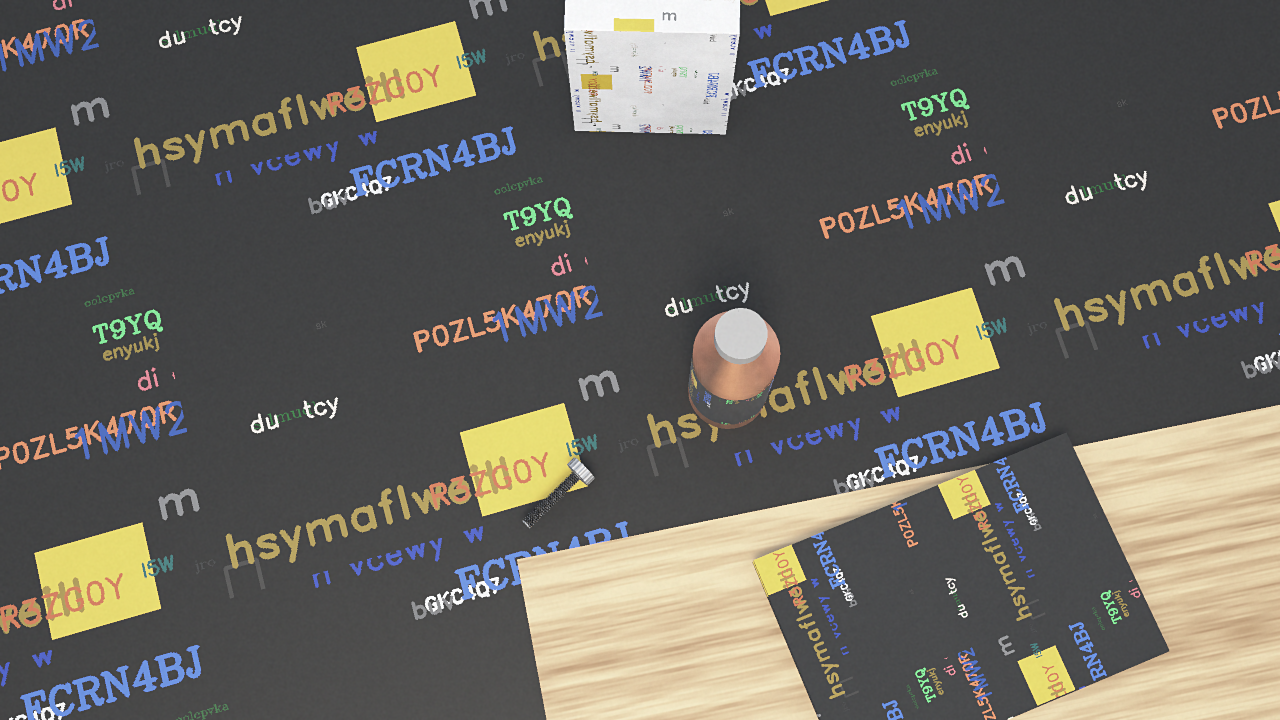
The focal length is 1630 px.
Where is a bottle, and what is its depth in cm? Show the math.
Location: (732, 368)
Edges: (692, 355), (772, 380)
Size in the image = sqrt((772 - 692)^2 + (380 - 355)^2) = 84 px
Actual size ≈ 5.0 cm
Distance from the camera = focal length * actual size / size in the image = 1630 * 5.0 / 84 = 97.0 cm
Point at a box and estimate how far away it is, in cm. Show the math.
Location: (651, 64)
Edges: (568, 67), (734, 67)
Size in the image = 734 - 568 = 166 px
Actual size ≈ 10.3 cm
Distance from the camera = focal length * actual size / size in the image = 1630 * 10.3 / 166 = 101.1 cm
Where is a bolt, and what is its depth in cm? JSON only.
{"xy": [561, 490], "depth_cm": 104.7}
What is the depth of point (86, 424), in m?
1.070
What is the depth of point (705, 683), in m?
1.030
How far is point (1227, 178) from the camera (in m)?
1.109
